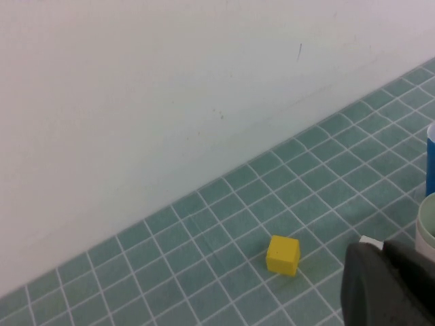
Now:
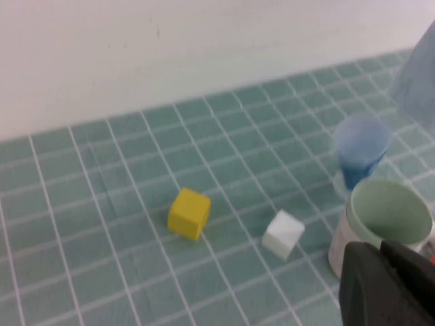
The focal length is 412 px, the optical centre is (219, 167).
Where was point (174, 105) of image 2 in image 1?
[247, 164]
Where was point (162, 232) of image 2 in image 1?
[265, 275]
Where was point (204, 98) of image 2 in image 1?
[271, 150]
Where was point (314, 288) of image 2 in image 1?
hidden
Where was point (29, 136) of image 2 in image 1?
[143, 220]
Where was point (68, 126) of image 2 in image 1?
[170, 204]
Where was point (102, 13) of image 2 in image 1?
[177, 114]
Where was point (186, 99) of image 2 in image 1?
[257, 155]
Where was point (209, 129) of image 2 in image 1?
[283, 176]
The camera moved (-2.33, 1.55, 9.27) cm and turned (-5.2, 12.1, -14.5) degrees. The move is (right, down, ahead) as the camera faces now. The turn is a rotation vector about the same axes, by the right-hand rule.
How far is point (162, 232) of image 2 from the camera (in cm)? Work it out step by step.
Same point in image 1: (265, 275)
Lens distortion: small
Without the rotation = (265, 275) rotated by (5.2, -12.1, 14.5) degrees = (155, 234)
Shift in x = 155 - 162 = -7 px, too small to triangulate
Depth ≈ 46.3 cm
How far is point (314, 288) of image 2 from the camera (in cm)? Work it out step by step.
Same point in image 1: hidden, so can't triangulate
Depth ≈ 44.2 cm
